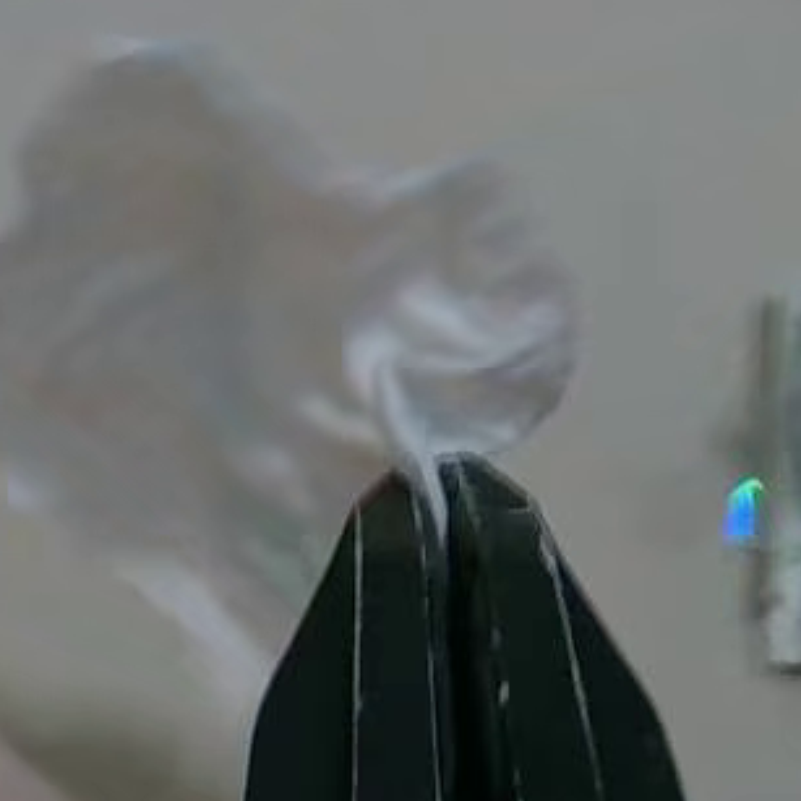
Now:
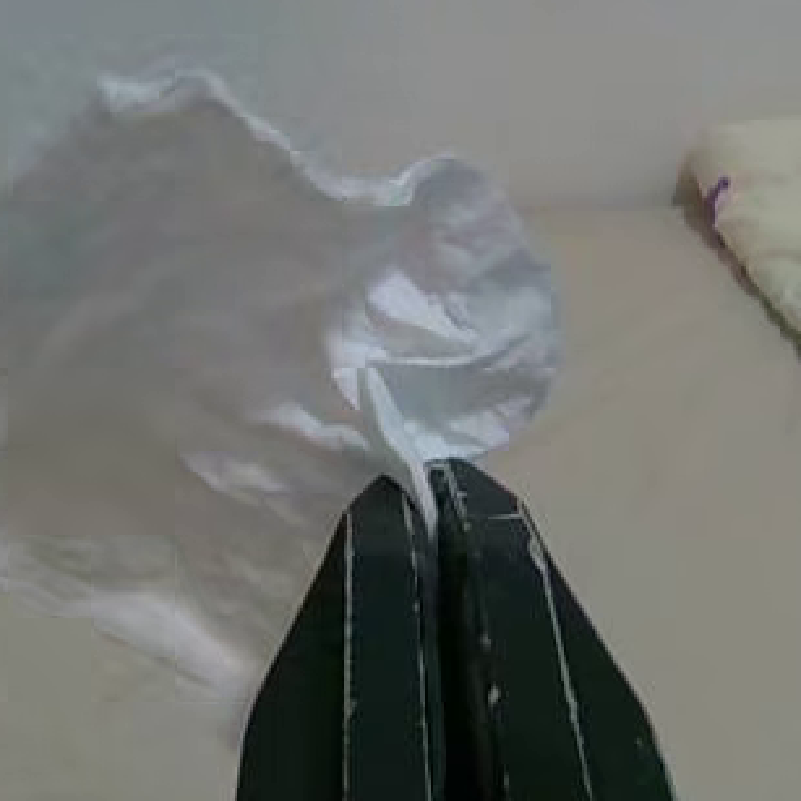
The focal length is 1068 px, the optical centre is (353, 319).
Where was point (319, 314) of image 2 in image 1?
moved
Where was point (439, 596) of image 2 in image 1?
on the gripper
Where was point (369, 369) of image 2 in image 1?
moved
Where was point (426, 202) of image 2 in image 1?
moved
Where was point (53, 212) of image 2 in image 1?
moved
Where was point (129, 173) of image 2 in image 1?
moved
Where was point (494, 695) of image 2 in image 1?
on the gripper
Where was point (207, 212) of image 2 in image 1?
moved
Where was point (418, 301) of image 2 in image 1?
moved
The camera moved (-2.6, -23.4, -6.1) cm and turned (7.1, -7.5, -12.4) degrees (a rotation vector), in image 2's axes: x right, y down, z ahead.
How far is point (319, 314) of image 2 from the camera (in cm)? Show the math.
Same point in image 1: it moved, so can't triangulate
Depth by eye ≈ 11.9 cm
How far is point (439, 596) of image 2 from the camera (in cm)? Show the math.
Same point in image 1: it moves with the camera, so can't triangulate
Depth by eye ≈ 9.0 cm
